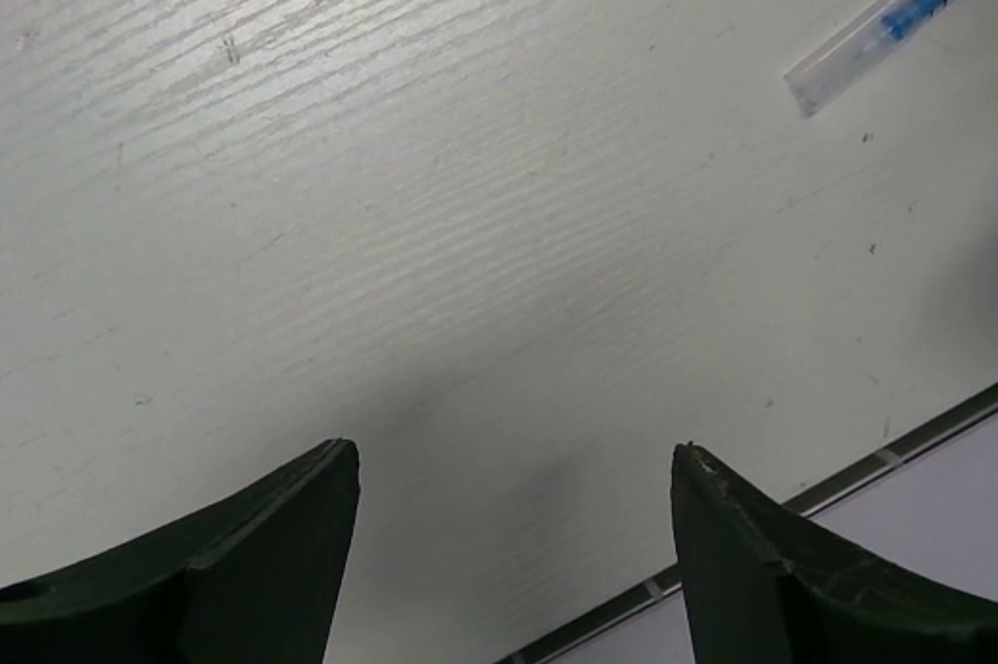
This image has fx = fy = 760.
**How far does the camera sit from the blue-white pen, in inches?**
8.7 in.

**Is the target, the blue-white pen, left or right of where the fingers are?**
Right.

